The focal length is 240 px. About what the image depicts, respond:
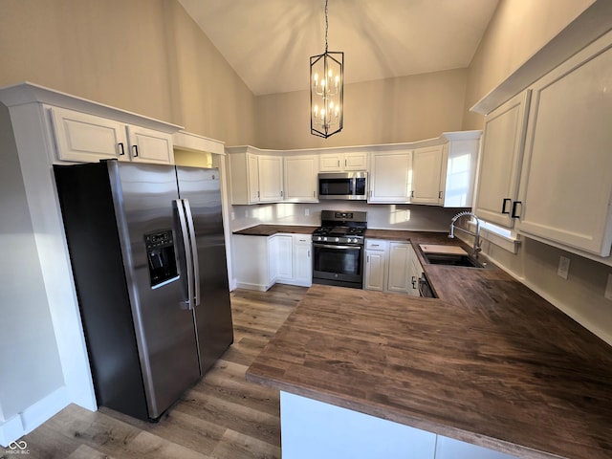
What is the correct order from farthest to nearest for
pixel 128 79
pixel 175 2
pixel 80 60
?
pixel 175 2 → pixel 128 79 → pixel 80 60

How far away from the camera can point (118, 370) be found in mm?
1726

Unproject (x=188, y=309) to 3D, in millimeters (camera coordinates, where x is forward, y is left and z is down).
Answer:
(1918, 923, 629)

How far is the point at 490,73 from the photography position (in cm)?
257

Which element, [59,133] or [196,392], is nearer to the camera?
[59,133]

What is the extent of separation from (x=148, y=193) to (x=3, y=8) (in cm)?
139

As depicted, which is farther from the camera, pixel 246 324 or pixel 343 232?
pixel 343 232

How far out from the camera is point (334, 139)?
416 centimetres

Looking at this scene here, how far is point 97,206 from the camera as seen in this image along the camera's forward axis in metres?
1.51

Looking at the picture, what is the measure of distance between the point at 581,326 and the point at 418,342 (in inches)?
35.9

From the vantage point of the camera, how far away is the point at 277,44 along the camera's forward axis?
3.34 meters

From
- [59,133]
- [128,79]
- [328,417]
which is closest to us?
[328,417]

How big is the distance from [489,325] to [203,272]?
6.65 ft

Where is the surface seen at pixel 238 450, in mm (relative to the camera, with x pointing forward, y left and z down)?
(1562, 432, 1420)

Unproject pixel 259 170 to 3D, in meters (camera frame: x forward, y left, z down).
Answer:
(3.83, 0.73, -0.93)

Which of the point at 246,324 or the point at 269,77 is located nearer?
the point at 246,324

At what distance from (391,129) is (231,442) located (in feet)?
13.6

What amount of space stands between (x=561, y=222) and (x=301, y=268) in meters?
3.24

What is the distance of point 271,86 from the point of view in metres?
4.13

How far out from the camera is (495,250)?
7.26 feet

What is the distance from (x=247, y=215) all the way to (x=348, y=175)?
1825 millimetres

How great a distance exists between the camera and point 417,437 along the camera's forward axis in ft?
2.72

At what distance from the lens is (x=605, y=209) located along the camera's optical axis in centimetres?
81
